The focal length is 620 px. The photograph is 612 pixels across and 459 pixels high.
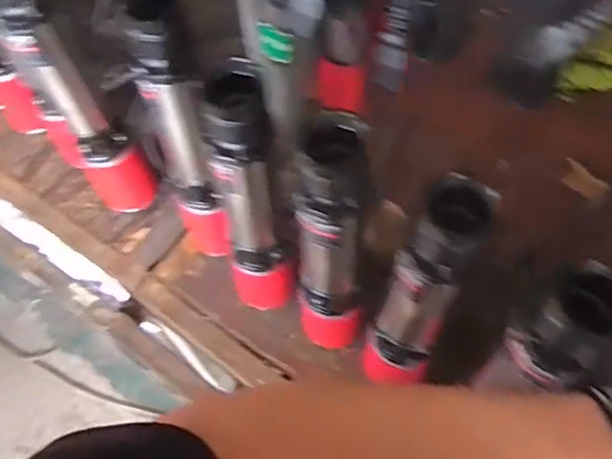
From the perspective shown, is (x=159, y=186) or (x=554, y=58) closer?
(x=554, y=58)

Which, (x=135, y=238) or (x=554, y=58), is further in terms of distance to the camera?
(x=135, y=238)

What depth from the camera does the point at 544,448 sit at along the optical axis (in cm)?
36.5

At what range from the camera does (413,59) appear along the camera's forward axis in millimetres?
640

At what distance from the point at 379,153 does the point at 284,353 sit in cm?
31.5

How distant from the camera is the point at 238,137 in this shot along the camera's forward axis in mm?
508

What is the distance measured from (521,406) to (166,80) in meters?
0.412

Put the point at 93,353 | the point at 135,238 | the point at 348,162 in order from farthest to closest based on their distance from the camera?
the point at 93,353, the point at 135,238, the point at 348,162

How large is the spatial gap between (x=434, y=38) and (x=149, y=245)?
499 mm

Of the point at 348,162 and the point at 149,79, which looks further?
the point at 149,79

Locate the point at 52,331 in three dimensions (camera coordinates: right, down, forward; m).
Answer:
(-0.683, 0.272, 1.676)

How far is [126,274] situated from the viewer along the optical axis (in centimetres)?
88.2

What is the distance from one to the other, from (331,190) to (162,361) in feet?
1.473

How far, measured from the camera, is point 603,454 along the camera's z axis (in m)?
0.350

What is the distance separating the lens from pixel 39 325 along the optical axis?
1.685 meters

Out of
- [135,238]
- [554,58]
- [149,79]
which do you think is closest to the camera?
[554,58]

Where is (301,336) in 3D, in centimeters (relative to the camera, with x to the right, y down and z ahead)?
(-0.7, 14.8, 87.1)

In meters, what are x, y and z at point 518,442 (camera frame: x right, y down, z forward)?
(0.126, 0.125, 0.372)

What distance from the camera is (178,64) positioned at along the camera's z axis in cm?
55.4

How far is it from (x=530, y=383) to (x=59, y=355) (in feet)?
4.929

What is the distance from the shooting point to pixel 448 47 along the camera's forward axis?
62.4 centimetres

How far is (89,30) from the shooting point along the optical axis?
3.388 ft

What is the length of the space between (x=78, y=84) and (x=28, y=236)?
84.4 cm
